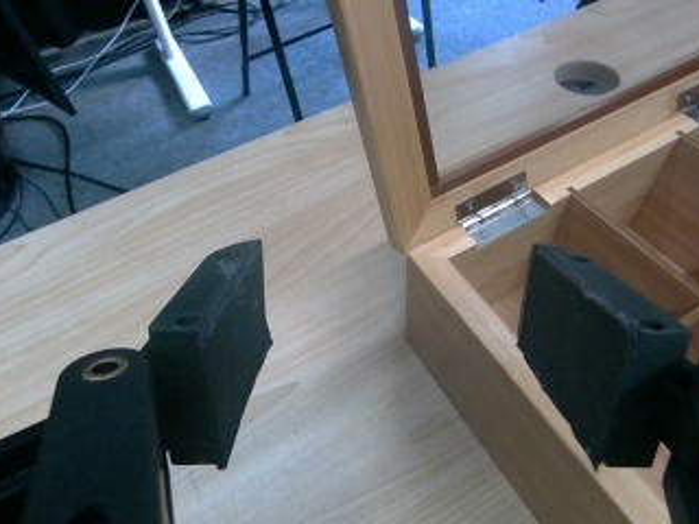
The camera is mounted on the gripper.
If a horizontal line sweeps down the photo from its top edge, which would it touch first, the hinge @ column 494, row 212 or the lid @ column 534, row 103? the lid
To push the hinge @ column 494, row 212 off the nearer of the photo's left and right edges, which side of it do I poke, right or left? left
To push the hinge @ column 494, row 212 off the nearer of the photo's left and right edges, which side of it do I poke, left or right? left
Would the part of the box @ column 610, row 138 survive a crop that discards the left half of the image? yes
